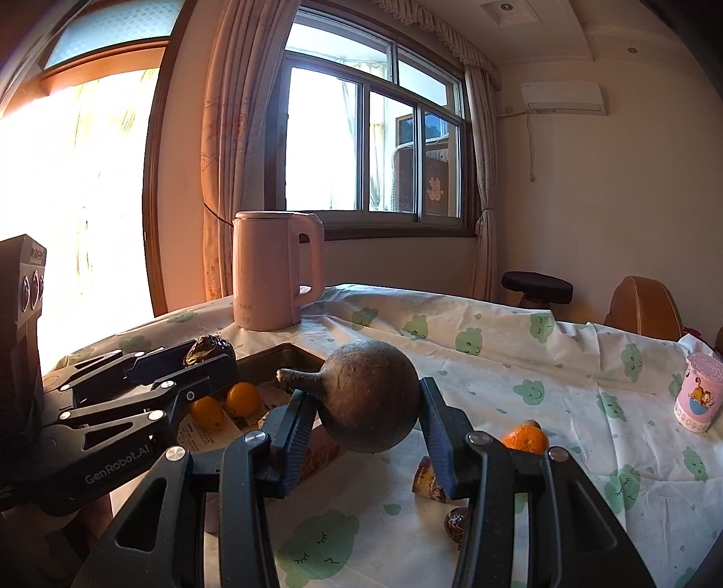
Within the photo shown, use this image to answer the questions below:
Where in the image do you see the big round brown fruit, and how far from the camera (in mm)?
(368,400), 95 mm

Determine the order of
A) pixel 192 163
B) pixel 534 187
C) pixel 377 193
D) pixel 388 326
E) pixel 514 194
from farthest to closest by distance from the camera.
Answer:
pixel 514 194 → pixel 534 187 → pixel 377 193 → pixel 192 163 → pixel 388 326

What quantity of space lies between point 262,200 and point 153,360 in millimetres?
1146

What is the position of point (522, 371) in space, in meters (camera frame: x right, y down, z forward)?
(0.225, 0.085, 0.345)

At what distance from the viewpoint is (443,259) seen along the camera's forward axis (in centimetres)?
203.8

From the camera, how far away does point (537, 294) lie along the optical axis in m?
1.734

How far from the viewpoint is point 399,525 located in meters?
0.154

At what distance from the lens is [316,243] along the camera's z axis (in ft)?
1.538

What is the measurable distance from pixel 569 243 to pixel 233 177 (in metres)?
2.464

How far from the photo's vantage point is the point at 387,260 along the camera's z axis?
1.674 meters

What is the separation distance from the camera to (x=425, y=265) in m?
1.914

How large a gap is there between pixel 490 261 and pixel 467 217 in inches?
16.84

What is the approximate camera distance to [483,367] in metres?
0.363

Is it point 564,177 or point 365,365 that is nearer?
point 365,365

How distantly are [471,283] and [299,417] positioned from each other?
2.481 metres

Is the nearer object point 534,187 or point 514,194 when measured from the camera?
point 534,187

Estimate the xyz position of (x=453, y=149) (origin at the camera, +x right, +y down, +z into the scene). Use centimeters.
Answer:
(77.5, -141.4, 202.8)

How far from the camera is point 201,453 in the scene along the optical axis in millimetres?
69
